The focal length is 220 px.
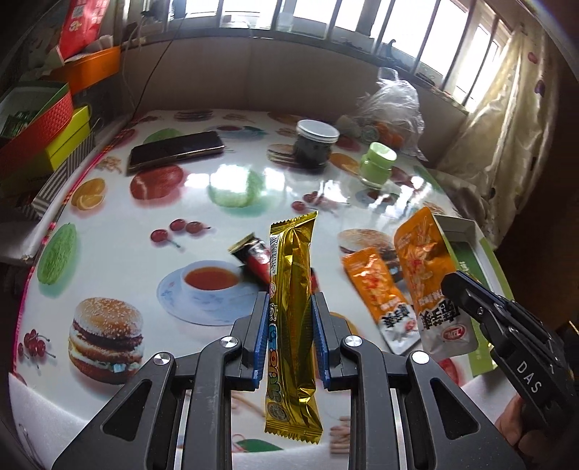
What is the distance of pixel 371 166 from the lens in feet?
1.082

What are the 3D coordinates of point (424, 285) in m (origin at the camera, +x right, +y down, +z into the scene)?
(0.104, 0.032, 0.145)

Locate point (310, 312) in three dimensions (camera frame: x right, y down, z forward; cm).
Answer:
(1.2, 3.5, 10.9)

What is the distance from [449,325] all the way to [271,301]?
127mm

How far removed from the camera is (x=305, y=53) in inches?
15.79

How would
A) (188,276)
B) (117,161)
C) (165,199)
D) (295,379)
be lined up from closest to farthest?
(295,379)
(188,276)
(165,199)
(117,161)

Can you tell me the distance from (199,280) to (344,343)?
159mm

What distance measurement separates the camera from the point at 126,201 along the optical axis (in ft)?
0.766

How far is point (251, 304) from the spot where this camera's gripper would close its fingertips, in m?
0.073

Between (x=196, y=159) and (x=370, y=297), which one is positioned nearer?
(x=370, y=297)

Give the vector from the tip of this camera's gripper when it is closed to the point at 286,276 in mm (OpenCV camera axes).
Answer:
(0, -17, -15)

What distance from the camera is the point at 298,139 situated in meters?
0.336

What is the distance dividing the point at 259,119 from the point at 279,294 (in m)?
0.452

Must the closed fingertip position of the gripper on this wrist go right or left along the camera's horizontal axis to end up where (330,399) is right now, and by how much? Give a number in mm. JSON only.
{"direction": "right", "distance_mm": 37}

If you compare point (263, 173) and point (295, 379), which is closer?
point (295, 379)

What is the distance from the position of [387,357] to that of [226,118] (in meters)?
0.505

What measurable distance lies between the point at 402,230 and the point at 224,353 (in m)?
0.167

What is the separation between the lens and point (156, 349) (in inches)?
5.85

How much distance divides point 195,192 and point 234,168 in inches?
2.99

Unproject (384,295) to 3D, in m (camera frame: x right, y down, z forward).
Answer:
(0.102, 0.056, 0.216)

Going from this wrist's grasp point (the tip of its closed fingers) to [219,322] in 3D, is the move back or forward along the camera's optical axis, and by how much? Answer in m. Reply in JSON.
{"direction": "forward", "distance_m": 0.046}

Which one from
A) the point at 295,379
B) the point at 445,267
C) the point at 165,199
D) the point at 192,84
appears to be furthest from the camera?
the point at 192,84

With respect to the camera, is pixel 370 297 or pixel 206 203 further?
pixel 206 203

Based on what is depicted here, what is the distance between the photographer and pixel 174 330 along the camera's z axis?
16.3cm

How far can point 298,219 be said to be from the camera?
0.136 m

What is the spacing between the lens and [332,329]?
0.283ft

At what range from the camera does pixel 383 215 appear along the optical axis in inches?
12.26
